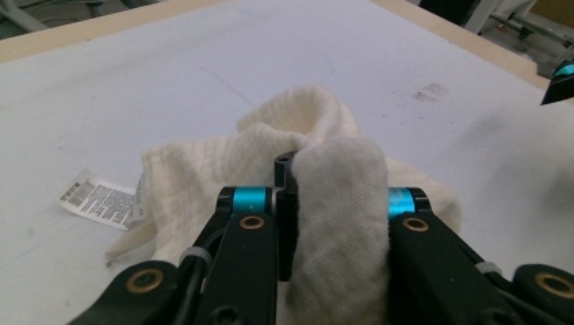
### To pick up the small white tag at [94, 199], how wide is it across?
2.9 centimeters

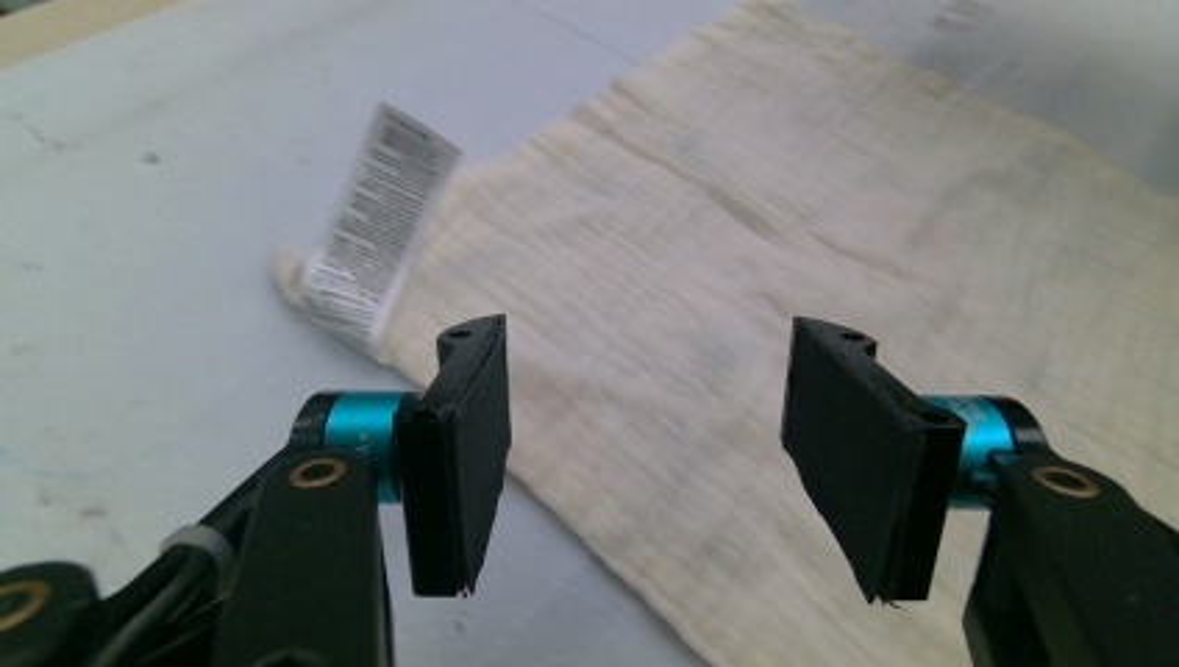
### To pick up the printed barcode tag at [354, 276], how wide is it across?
2.7 centimeters

